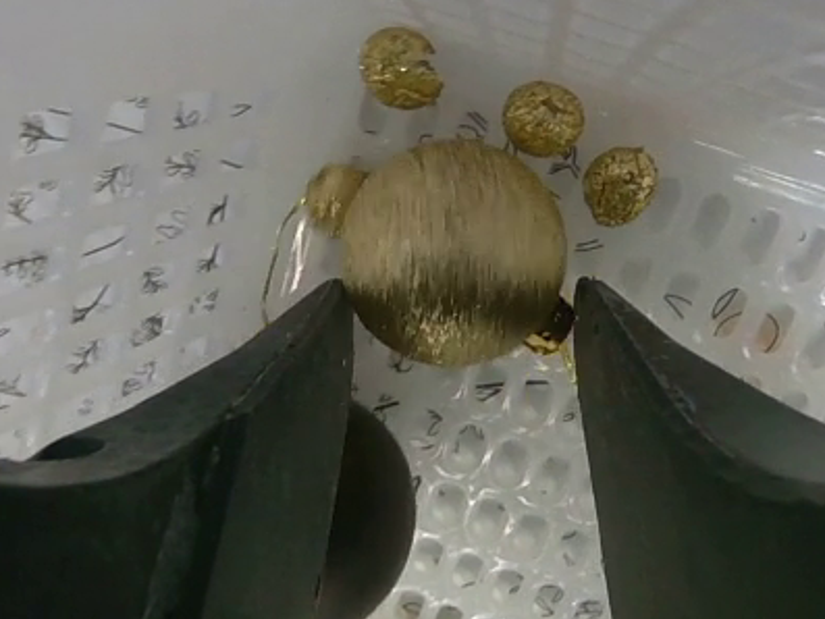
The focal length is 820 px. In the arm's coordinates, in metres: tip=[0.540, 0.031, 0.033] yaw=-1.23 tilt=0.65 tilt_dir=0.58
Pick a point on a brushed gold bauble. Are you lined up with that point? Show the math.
Brushed gold bauble: at (449, 254)
Spot straight below the gripper: (457, 303)
Offset right in the picture ≈ 0.002 m
Offset up in the picture ≈ 0.015 m
Picture right, in the arm's axes = (cos(yaw), sin(yaw)) = (cos(-1.23), sin(-1.23)) = (0.334, -0.942)
Picture up, in the arm's axes = (-sin(yaw), cos(yaw)) = (0.942, 0.334)
Move = offset right × picture right + offset up × picture up = 0.002 × (0.334, -0.942) + 0.015 × (0.942, 0.334) = (0.015, 0.003) m
Target = tip + move = (0.540, 0.031) + (0.015, 0.003) = (0.555, 0.034) m
Distance to move = √(0.015² + 0.003²) = 0.015 m
Lined up (within 0.02 m)? 0.015 < 0.02, so yes
